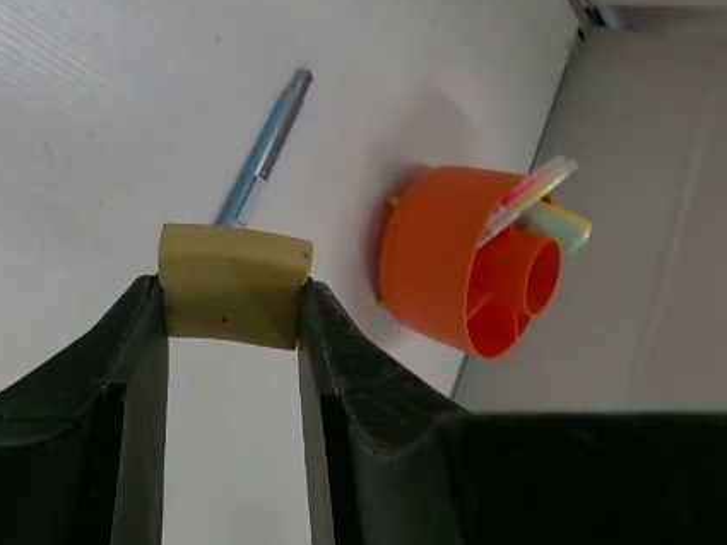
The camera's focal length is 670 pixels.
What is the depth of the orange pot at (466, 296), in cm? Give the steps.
True size ≈ 13.5 cm
Opposite edges: (453, 346), (488, 172)
Size in the image = √((488 - 453)² + (346 - 172)²) = 177 px
Distance = focal length · true size / size in the image = 670 · 13.5 / 177 = 51.1 cm
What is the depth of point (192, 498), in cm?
7.5
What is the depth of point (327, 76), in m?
0.47
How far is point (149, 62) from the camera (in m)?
0.36
